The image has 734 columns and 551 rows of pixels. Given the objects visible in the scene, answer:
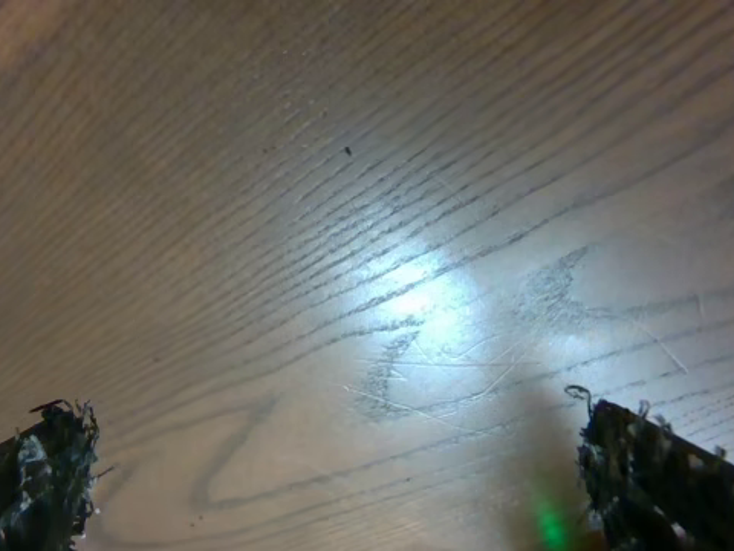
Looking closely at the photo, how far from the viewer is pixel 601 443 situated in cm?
9.3

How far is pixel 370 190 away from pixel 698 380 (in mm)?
166

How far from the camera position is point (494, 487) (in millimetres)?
271

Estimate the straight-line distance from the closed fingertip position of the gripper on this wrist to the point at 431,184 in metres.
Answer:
0.124

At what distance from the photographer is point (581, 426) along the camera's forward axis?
24.5 cm

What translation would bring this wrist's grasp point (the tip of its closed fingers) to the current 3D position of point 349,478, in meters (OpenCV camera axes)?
(-0.002, 0.079, 0.182)

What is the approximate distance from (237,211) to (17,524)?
14.4 cm

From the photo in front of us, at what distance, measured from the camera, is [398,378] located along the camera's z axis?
24.0 centimetres

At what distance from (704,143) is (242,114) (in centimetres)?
16.3

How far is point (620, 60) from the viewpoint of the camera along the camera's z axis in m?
0.168

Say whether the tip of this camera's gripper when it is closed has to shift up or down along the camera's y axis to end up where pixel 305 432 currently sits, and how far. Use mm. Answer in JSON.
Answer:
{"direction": "down", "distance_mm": 49}

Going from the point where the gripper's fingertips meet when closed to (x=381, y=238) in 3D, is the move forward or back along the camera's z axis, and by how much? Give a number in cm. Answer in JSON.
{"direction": "forward", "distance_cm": 11.0}

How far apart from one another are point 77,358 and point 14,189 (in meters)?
0.094

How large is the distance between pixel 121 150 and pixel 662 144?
202 millimetres

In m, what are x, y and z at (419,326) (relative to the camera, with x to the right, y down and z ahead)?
(0.023, 0.023, 0.224)

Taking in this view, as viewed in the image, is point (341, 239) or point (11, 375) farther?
point (11, 375)

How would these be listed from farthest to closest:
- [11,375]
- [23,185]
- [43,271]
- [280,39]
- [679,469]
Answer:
[11,375] > [43,271] > [23,185] > [280,39] > [679,469]

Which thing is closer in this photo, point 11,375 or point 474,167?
point 474,167

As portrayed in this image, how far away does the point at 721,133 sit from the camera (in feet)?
0.581

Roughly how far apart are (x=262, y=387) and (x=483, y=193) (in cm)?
14.3

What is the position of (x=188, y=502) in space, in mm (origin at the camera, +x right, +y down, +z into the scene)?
(-111, 142, 300)

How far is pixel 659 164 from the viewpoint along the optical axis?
0.601 ft

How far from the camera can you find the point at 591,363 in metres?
0.227

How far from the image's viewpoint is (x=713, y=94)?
0.171 meters

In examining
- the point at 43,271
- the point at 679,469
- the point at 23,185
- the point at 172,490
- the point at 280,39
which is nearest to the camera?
the point at 679,469

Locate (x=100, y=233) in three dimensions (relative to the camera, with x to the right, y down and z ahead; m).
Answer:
(-0.119, -0.019, 0.211)

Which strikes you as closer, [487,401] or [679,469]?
[679,469]
